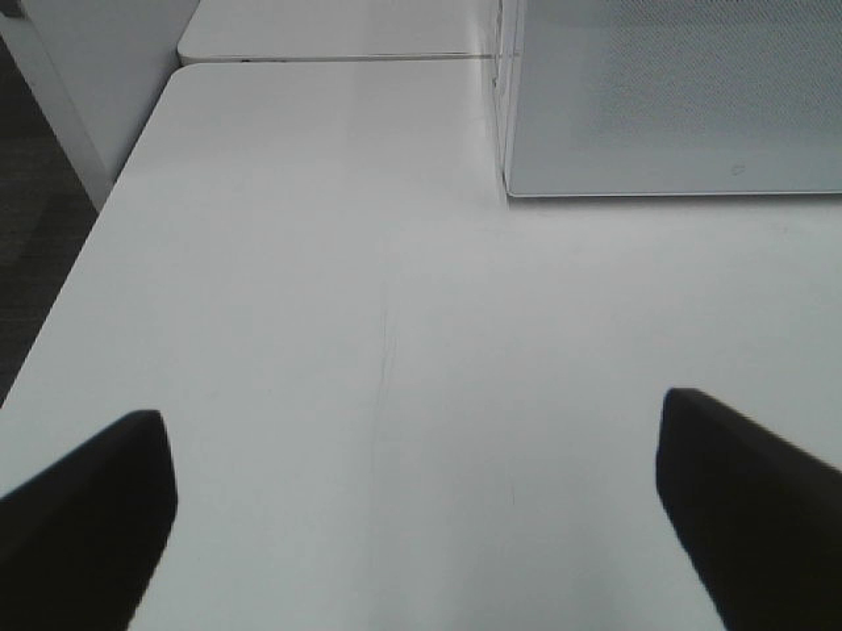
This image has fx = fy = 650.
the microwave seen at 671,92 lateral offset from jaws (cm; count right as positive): 18.4
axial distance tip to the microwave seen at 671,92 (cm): 37.7
